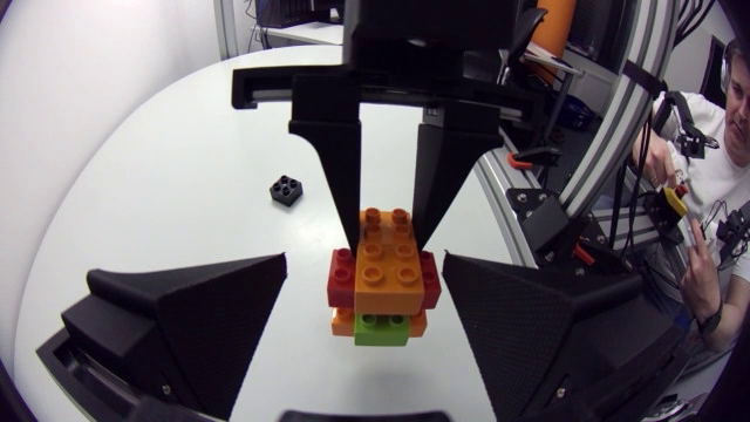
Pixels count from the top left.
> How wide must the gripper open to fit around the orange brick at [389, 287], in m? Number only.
0.03
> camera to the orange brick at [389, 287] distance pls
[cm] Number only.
11
